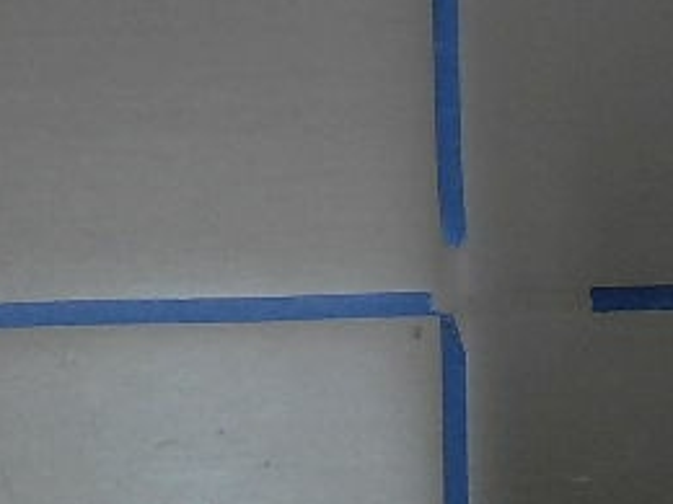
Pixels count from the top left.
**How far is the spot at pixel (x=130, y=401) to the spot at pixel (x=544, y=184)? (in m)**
Straight line: 0.190 m.

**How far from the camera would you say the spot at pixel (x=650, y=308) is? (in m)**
I'd say 0.476 m.

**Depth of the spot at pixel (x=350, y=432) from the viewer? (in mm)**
Somewhere near 488 mm.

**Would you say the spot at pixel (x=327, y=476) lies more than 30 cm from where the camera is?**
yes

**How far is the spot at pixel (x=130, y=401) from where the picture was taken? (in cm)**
It's 49.6 cm away.

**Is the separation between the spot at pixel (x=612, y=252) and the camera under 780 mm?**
yes

